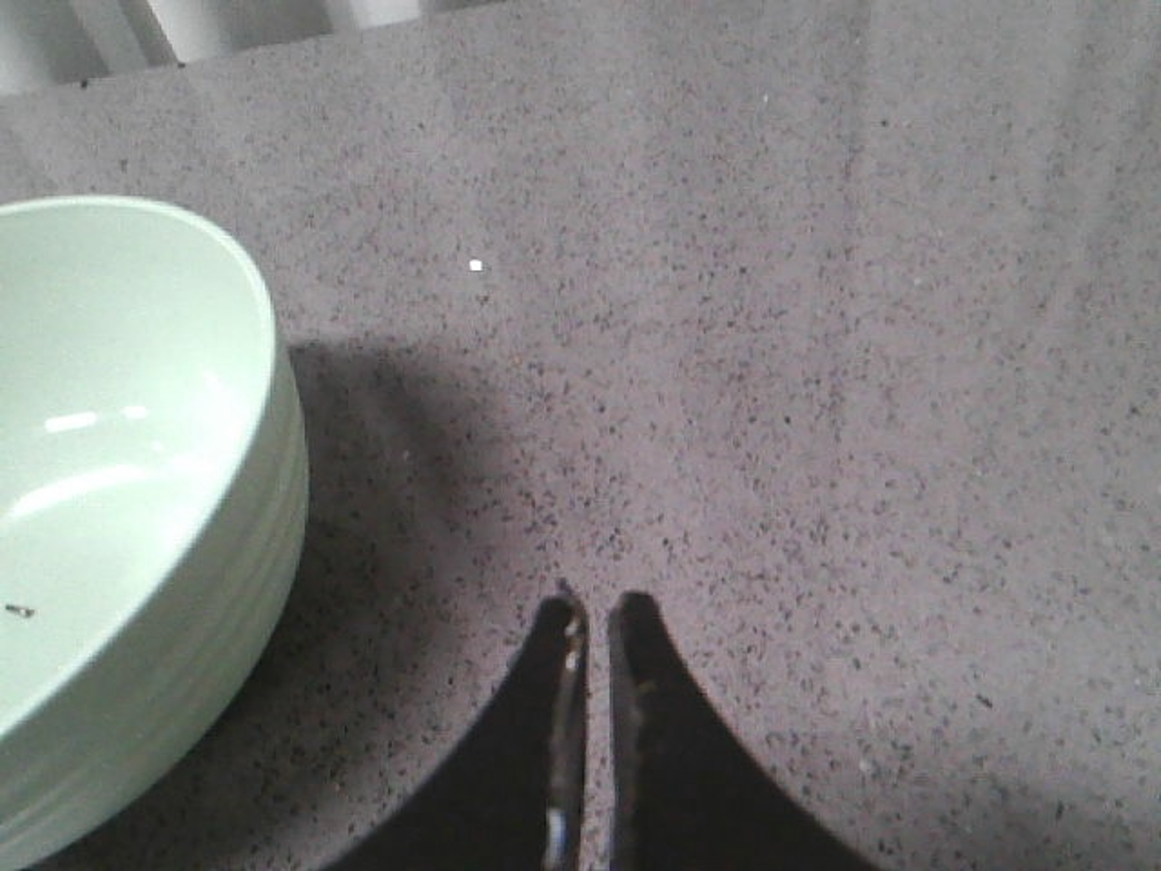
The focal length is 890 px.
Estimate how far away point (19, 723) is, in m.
0.15
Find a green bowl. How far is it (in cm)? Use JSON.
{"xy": [155, 445], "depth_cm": 31.0}
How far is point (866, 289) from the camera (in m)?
0.33
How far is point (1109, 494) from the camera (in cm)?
25.7
